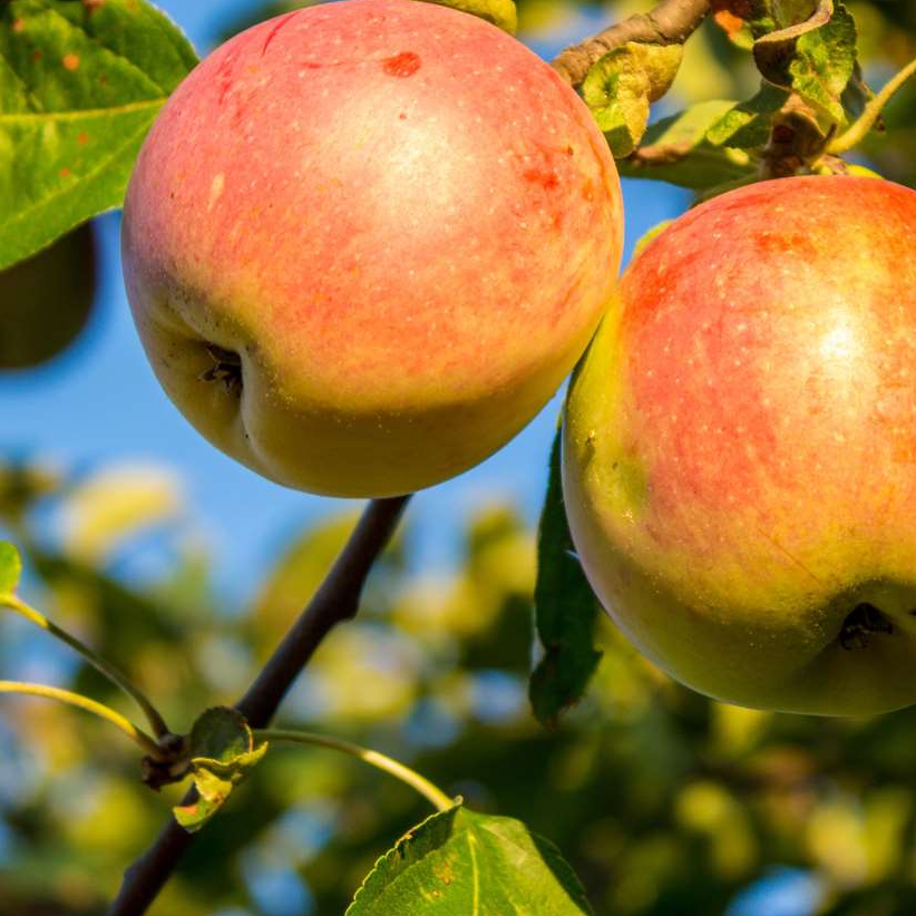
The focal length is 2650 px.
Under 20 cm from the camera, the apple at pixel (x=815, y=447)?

No

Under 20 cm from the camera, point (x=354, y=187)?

No

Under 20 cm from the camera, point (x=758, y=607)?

No

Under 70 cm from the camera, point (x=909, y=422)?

Yes

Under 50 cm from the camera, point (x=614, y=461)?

Yes

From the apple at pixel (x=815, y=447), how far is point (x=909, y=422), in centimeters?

approx 1.2 cm

